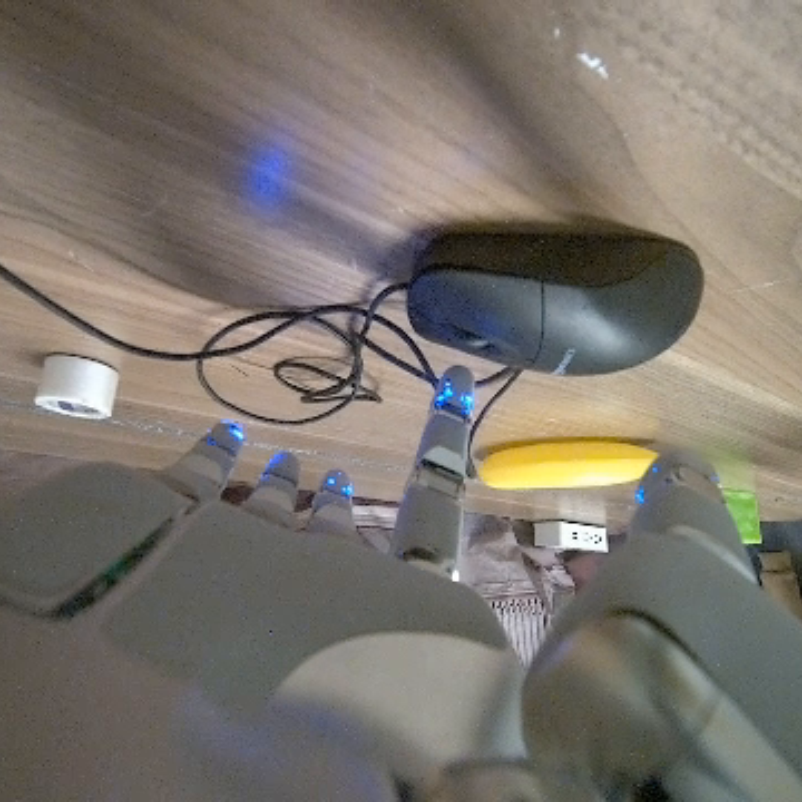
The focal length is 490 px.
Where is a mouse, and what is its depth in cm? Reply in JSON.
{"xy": [555, 301], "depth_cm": 16.1}
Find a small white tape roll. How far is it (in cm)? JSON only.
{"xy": [81, 379], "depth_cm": 29.3}
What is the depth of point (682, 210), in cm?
15.1
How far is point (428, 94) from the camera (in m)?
0.119
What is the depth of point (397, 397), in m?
0.333
